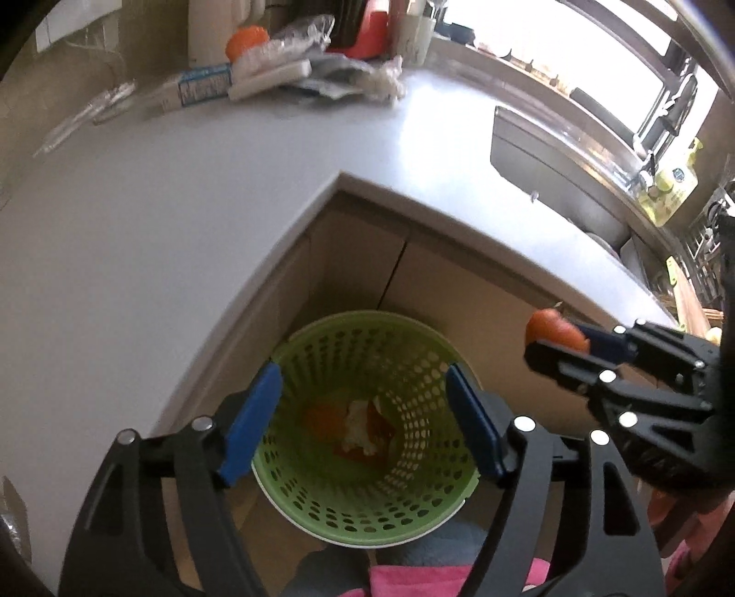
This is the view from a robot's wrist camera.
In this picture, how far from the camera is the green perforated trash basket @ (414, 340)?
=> Approx. 13.4 in.
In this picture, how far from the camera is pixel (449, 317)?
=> Approx. 12.3 in.
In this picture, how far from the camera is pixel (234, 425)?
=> Approx. 2.8 in.
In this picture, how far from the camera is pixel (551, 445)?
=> Approx. 2.3 in.
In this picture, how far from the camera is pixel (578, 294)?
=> Approx. 7.7 in.
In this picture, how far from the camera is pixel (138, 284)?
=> Approx. 5.3 in.
